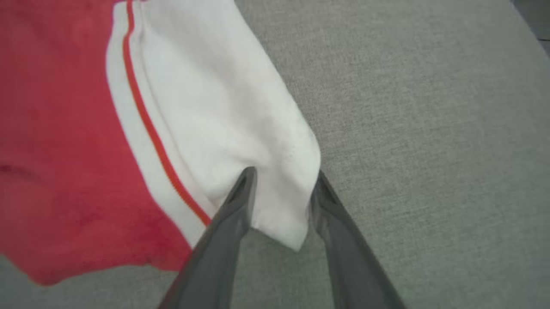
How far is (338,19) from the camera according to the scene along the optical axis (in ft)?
0.483

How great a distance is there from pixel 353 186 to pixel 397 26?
0.121m

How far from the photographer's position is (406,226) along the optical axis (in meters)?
0.125

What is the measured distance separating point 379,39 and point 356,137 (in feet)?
0.242

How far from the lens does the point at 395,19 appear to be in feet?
0.486

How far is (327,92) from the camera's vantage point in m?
0.139

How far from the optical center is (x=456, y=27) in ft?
0.490

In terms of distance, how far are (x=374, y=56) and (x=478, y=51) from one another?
7.9 cm

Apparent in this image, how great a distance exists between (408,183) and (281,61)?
0.369ft

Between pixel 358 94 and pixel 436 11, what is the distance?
94mm

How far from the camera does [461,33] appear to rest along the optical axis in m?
0.148

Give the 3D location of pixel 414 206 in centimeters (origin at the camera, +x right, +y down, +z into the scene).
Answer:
(8.6, 3.2, 12.6)

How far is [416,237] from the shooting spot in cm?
12.3

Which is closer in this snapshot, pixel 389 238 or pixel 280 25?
pixel 389 238

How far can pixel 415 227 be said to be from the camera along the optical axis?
0.125 metres

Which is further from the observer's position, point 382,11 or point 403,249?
point 382,11

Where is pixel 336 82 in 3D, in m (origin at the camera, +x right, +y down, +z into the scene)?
(0.042, -0.048, 0.140)

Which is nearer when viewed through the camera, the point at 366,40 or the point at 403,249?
the point at 403,249

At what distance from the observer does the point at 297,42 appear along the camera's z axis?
0.143m

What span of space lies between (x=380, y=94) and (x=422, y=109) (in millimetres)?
28

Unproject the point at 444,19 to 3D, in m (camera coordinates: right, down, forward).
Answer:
(0.126, -0.099, 0.149)
